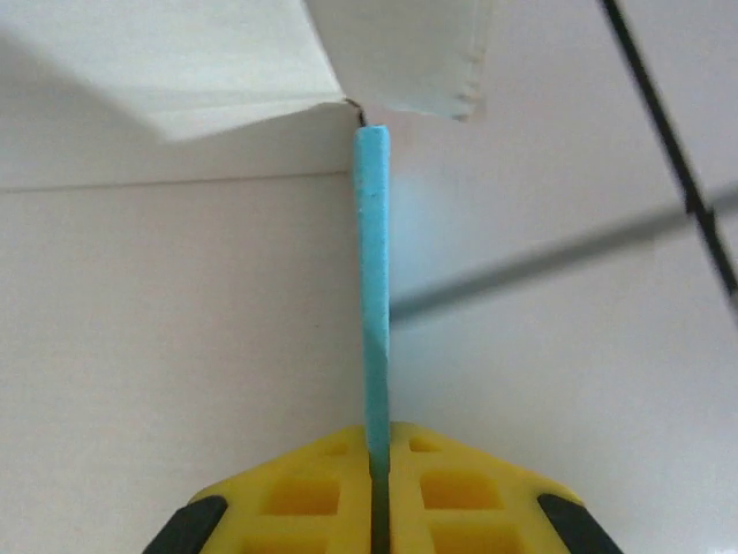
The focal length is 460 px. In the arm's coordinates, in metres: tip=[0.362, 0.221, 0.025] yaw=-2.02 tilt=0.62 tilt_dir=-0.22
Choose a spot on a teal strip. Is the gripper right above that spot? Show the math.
Teal strip: at (370, 139)
Spot straight below the gripper: (388, 436)
Gap right in the image ≈ 0.003 m
Gap up in the image ≈ 0.059 m
Image right, in the arm's axes = (cos(yaw), sin(yaw)) = (cos(-2.02), sin(-2.02)) = (-0.434, -0.901)
Image up, in the arm's axes = (-sin(yaw), cos(yaw)) = (0.901, -0.434)
Move = gap right · image right + gap up · image up = 0.003 · (-0.434, -0.901) + 0.059 · (0.901, -0.434) = (0.052, -0.028) m
Target = tip + move = (0.362, 0.221) + (0.052, -0.028) = (0.414, 0.193) m
Length of the move = √(0.052² + (-0.028)²) = 0.059 m
Lined up (within 0.02 m)? 0.059 ≥ 0.02, so no
